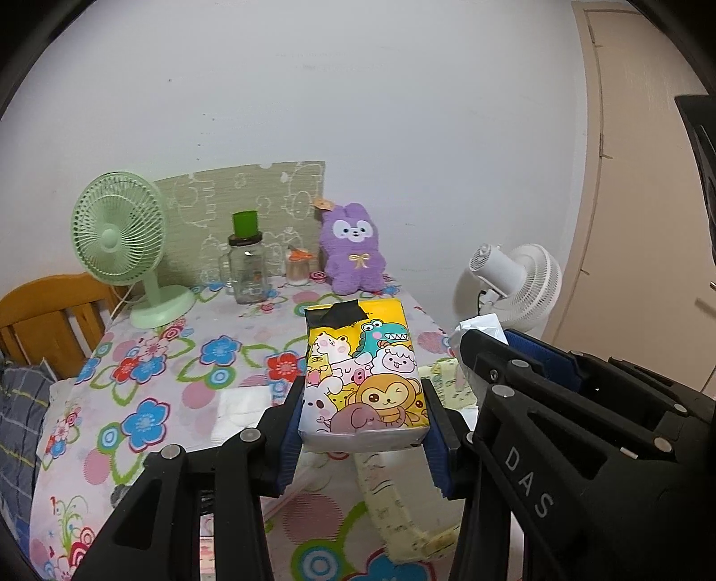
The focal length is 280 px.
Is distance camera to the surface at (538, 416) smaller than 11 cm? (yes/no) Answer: yes
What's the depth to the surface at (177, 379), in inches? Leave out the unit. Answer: 13.5
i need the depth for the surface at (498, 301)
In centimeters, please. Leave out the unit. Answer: 74.0
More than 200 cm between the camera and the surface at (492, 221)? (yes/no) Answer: no
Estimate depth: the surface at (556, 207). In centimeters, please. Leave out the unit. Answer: 83.3
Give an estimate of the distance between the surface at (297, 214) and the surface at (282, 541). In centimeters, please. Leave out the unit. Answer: 63.3
